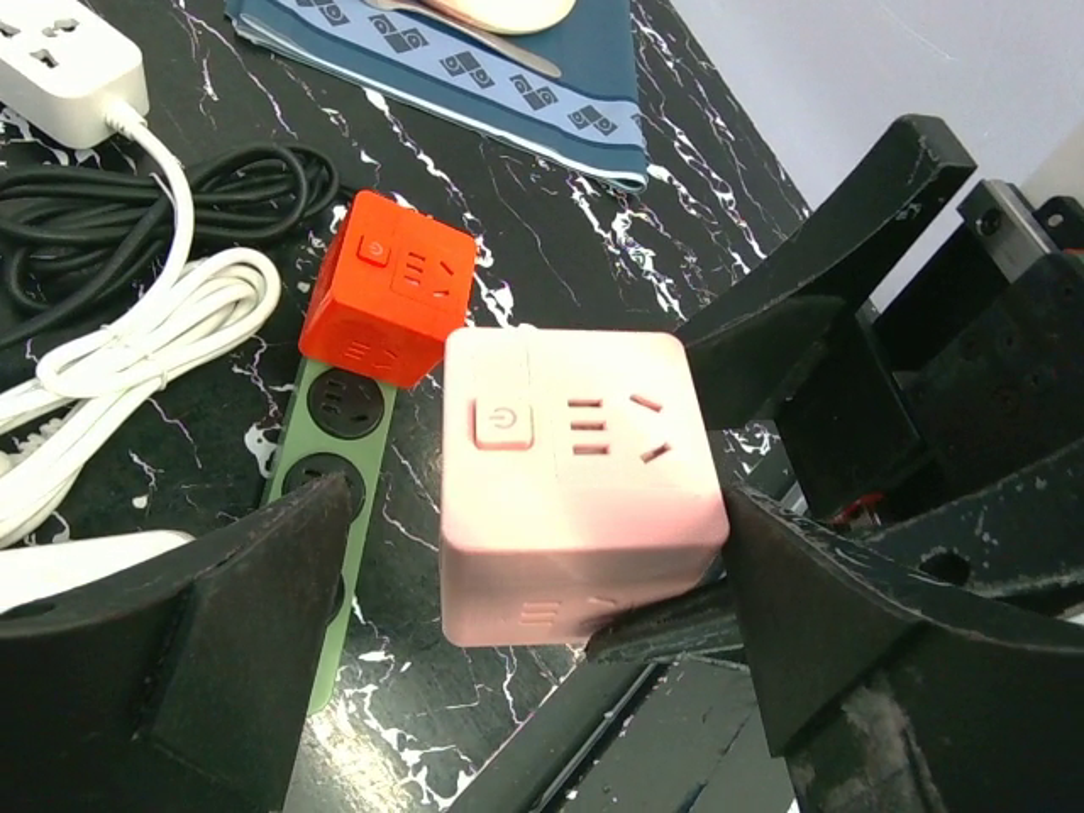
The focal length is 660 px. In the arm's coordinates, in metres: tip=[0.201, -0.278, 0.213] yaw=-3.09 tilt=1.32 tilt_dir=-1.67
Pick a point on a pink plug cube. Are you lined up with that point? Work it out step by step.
Pink plug cube: pixel (585, 515)
Spot straight below the gripper: (535, 498)
Gap right in the picture ≈ 0.001 m
Gap up in the picture ≈ -0.008 m
Picture right, in the arm's axes = (cos(yaw), sin(yaw)) = (cos(-3.09), sin(-3.09)) = (-0.999, -0.052)
Picture up, in the arm's axes = (-sin(yaw), cos(yaw)) = (0.052, -0.999)
Move = gap right · picture right + gap up · picture up = 0.001 · (-0.999, -0.052) + (-0.008) · (0.052, -0.999) = (-0.001, 0.008) m
Target = tip + move = (0.201, -0.278) + (-0.001, 0.008) = (0.200, -0.270) m
Distance to move = √((-0.001)² + 0.008²) = 0.008 m
Lined up (within 0.02 m)? 0.008 < 0.02, so yes
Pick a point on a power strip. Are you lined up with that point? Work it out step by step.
Power strip: pixel (341, 410)
Spot straight below the gripper: (535, 498)
Gap right in the picture ≈ -0.010 m
Gap up in the picture ≈ 0.084 m
Picture right, in the arm's axes = (cos(yaw), sin(yaw)) = (cos(-3.09), sin(-3.09)) = (-0.999, -0.052)
Picture up, in the arm's axes = (-sin(yaw), cos(yaw)) = (0.052, -0.999)
Move = gap right · picture right + gap up · picture up = -0.010 · (-0.999, -0.052) + 0.084 · (0.052, -0.999) = (0.014, -0.083) m
Target = tip + move = (0.201, -0.278) + (0.014, -0.083) = (0.215, -0.361) m
Distance to move = √(0.014² + (-0.083)²) = 0.084 m
Lined up (within 0.02 m)? 0.084 ≥ 0.02, so no
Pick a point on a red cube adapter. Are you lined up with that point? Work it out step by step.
Red cube adapter: pixel (397, 271)
Spot straight below the gripper: (535, 498)
Gap right in the picture ≈ -0.007 m
Gap up in the picture ≈ 0.127 m
Picture right, in the arm's axes = (cos(yaw), sin(yaw)) = (cos(-3.09), sin(-3.09)) = (-0.999, -0.052)
Picture up, in the arm's axes = (-sin(yaw), cos(yaw)) = (0.052, -0.999)
Move = gap right · picture right + gap up · picture up = -0.007 · (-0.999, -0.052) + 0.127 · (0.052, -0.999) = (0.014, -0.127) m
Target = tip + move = (0.201, -0.278) + (0.014, -0.127) = (0.215, -0.405) m
Distance to move = √(0.014² + (-0.127)²) = 0.128 m
Lined up (within 0.02 m)? 0.128 ≥ 0.02, so no
